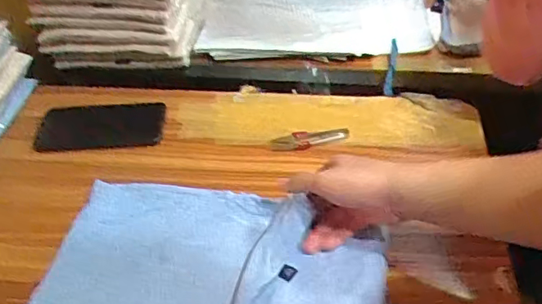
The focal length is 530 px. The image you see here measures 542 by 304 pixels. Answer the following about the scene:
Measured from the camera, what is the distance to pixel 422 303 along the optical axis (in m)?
0.528

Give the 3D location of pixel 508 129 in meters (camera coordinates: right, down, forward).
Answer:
(0.337, -0.032, 0.751)

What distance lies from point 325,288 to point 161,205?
22.0cm

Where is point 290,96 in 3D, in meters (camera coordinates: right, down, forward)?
(0.027, -0.079, 0.756)

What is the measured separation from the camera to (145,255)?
1.917 ft

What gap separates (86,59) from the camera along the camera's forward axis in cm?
80.3

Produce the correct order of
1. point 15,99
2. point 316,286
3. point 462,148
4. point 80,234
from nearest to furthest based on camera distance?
point 316,286 → point 80,234 → point 462,148 → point 15,99

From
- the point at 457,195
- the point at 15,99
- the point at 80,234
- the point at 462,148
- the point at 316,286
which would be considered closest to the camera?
the point at 457,195

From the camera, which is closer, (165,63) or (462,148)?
(462,148)

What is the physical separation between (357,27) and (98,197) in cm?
47.1

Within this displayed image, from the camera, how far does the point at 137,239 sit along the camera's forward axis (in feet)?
1.957

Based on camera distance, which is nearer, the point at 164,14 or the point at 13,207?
the point at 13,207

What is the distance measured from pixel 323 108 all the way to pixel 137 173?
26.3cm

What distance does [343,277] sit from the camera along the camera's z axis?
0.543 meters

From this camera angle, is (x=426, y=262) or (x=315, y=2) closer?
(x=426, y=262)

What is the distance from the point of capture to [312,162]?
26.23 inches

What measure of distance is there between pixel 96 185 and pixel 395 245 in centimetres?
35.7

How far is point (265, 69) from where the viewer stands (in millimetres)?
825

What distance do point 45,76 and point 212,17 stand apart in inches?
10.89

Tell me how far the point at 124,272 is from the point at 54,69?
15.64 inches

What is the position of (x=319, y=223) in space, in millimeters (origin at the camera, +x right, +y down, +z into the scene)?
(53, 78, 577)

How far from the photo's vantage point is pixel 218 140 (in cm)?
70.2

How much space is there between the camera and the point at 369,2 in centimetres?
81.3
